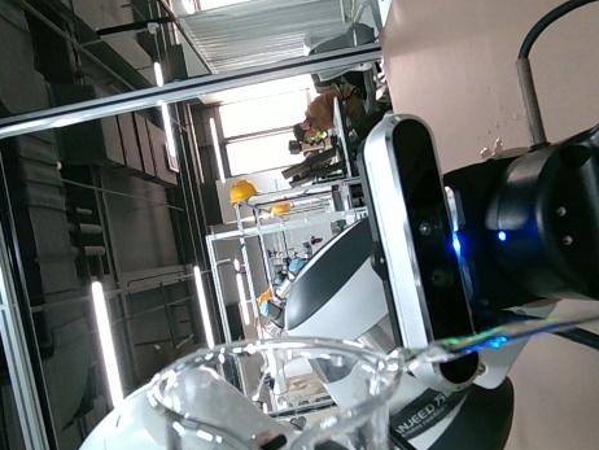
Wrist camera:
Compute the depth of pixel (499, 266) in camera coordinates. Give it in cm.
20.4 cm

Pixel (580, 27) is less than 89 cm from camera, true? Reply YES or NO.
YES

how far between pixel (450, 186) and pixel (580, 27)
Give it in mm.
315 mm

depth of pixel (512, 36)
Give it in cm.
56.7 cm

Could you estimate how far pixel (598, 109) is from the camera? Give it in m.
0.418 m

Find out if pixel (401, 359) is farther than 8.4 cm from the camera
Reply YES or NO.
YES

